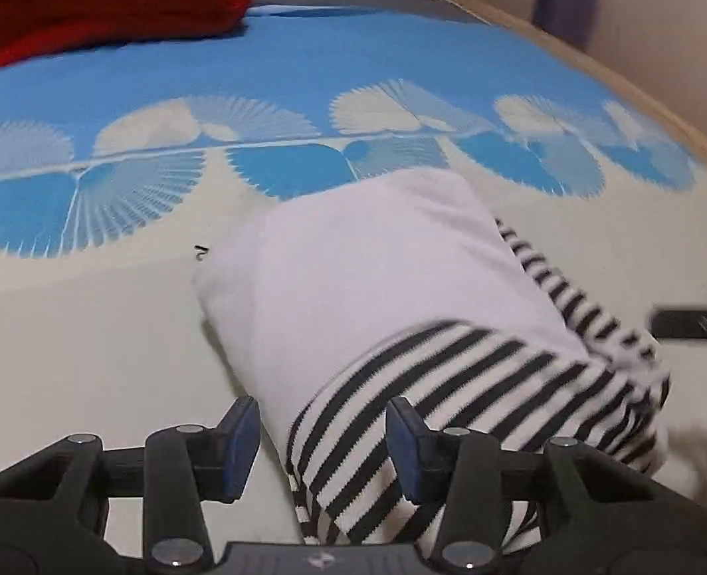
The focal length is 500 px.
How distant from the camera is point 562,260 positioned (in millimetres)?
492

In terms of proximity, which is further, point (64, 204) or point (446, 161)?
point (446, 161)

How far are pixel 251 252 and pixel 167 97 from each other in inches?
18.00

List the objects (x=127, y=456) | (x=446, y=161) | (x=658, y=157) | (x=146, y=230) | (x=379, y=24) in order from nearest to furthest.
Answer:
1. (x=127, y=456)
2. (x=146, y=230)
3. (x=446, y=161)
4. (x=658, y=157)
5. (x=379, y=24)

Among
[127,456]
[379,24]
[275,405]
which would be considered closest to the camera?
[127,456]

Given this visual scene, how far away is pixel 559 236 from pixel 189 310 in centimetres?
39.8

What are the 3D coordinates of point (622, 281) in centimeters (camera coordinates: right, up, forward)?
(29.4, 0.7, 48.4)

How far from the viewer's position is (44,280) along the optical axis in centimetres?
36.0

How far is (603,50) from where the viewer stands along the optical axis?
1.327 m

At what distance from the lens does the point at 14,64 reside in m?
0.684

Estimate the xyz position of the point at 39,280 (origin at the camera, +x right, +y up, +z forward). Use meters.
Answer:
(-0.265, 0.006, 0.359)

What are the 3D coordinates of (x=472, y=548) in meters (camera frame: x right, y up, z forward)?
(0.017, -0.037, 0.061)

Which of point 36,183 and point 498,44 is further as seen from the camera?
point 498,44

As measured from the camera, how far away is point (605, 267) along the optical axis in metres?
0.498

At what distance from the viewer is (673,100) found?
116.8 centimetres

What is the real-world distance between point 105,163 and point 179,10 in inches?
18.68

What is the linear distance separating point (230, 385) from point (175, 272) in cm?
12.5

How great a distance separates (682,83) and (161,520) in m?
1.590

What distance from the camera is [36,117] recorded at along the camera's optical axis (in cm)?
55.5

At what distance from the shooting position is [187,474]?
0.269 ft

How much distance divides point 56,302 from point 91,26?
0.664 metres

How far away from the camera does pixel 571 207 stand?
57.7 cm

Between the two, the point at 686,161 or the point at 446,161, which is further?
the point at 686,161
